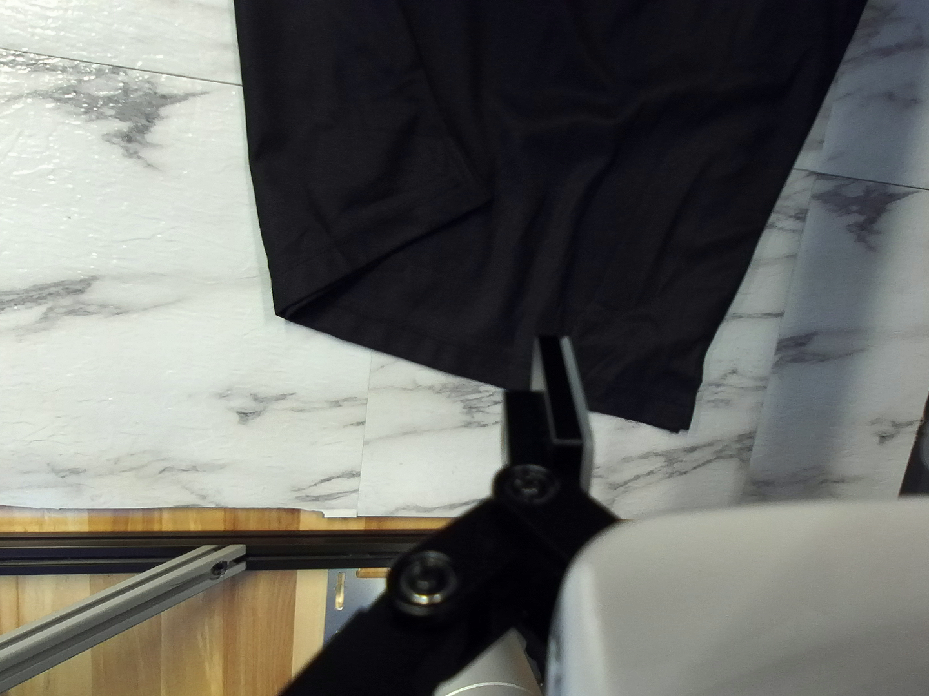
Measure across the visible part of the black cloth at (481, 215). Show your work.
Real size ≈ 34.8 cm
Edge pixels: (259, 215), (768, 215)
Apparent size = 768 - 259 = 509 px
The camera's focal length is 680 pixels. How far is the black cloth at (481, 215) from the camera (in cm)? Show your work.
Distance = focal length · real size / apparent size = 680 · 34.8 / 509 = 46.5 cm
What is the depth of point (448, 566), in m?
0.10
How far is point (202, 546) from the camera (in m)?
0.46
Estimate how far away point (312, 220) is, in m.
0.42
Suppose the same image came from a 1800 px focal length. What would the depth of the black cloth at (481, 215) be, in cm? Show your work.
Distance = focal length · real size / apparent size = 1800 · 34.8 / 509 = 123.1 cm
